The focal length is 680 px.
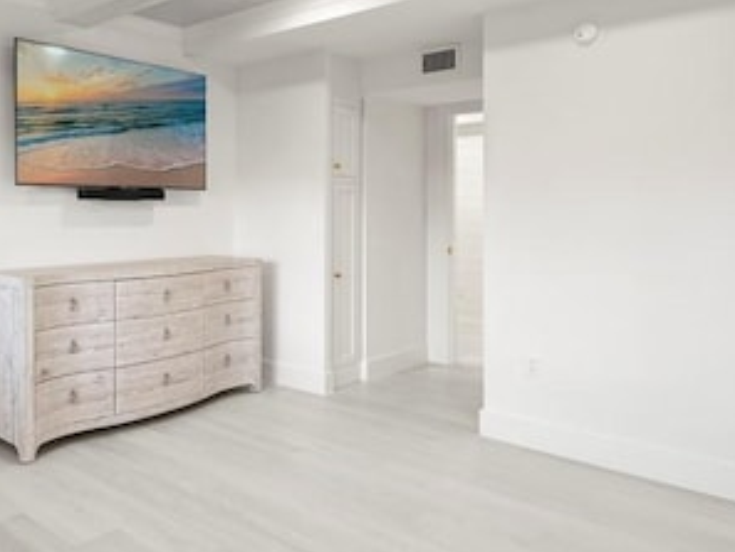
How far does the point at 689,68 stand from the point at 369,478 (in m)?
2.43

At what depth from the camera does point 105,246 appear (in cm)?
416

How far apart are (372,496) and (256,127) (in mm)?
2832

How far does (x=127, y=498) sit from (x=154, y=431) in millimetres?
893

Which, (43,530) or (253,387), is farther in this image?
(253,387)

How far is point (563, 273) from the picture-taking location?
3860 mm

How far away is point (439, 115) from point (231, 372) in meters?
2.73

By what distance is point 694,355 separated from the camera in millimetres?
3566

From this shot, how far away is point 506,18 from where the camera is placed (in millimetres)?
3853

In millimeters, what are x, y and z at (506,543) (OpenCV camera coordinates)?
(487, 999, 2916)

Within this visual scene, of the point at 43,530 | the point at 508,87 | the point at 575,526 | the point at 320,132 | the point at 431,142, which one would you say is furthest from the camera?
the point at 431,142

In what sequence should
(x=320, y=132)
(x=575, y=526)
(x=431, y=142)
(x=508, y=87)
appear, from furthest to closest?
(x=431, y=142), (x=320, y=132), (x=508, y=87), (x=575, y=526)

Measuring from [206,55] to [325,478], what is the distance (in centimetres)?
295

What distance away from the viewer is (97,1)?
3412mm

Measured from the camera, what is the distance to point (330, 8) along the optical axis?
151 inches

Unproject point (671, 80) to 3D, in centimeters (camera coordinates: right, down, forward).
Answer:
(139, -94, 347)

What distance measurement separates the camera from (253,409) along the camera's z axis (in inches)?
173

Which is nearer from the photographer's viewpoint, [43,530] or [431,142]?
[43,530]

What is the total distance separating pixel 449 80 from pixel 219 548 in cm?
322

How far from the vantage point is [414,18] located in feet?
12.9

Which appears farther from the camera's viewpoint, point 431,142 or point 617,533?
point 431,142

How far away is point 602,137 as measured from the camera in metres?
3.67

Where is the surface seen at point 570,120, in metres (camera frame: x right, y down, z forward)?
(1.02, -0.83, 3.74)
